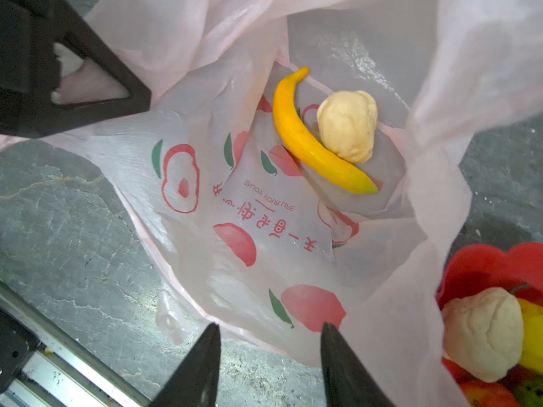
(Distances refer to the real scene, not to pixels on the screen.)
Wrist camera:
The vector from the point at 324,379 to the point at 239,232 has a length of 16.2 cm.
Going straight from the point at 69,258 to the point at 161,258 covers 18.0 cm.
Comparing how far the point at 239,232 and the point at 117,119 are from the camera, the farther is the point at 239,232.
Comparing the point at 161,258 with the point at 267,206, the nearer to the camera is the point at 161,258.
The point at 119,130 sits 16.5 cm from the camera.
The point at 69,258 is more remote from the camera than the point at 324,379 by 18.2 cm.
